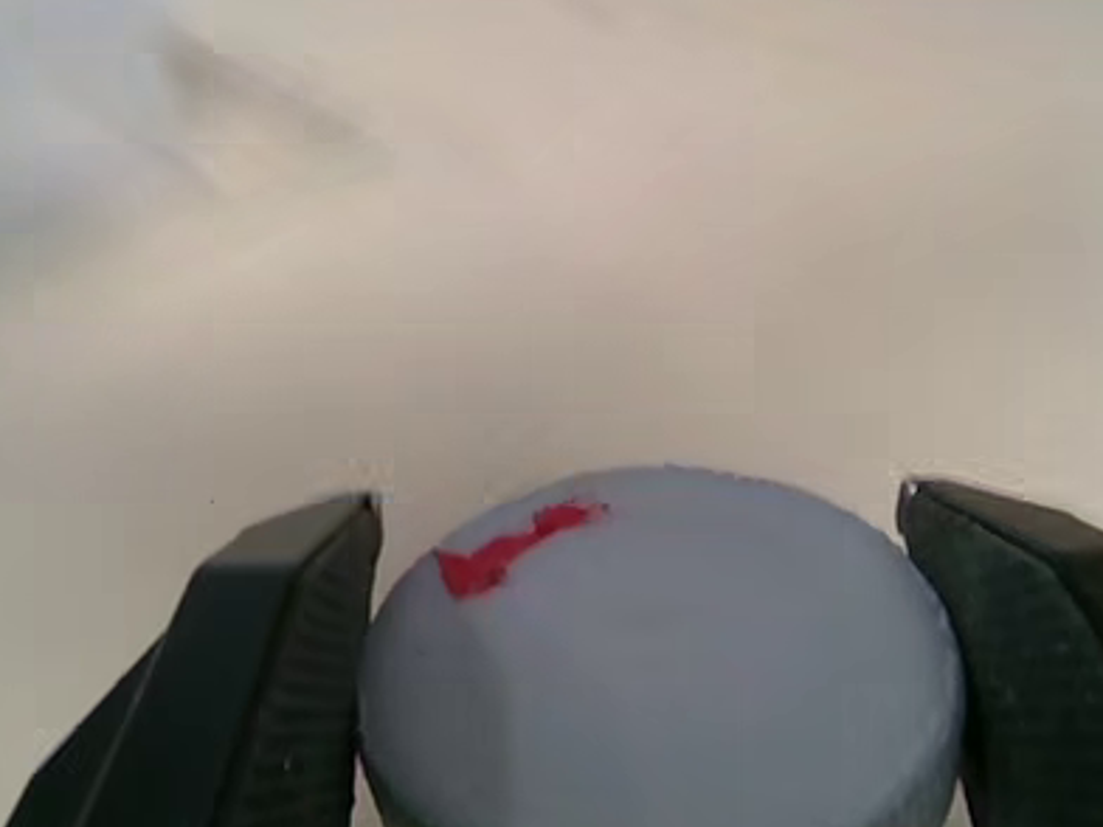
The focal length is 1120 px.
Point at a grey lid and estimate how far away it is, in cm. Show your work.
Pixel: (657, 715)
Edge pixels: (361, 720), (963, 720)
Size in pixels = 963 - 361 = 602 px
Actual size ≈ 4.3 cm
Depth = focal length · actual size / size in pixels = 1120 · 4.3 / 602 = 8.0 cm
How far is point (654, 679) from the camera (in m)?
0.080
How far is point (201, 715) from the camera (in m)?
0.064
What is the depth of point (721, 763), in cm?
7.4
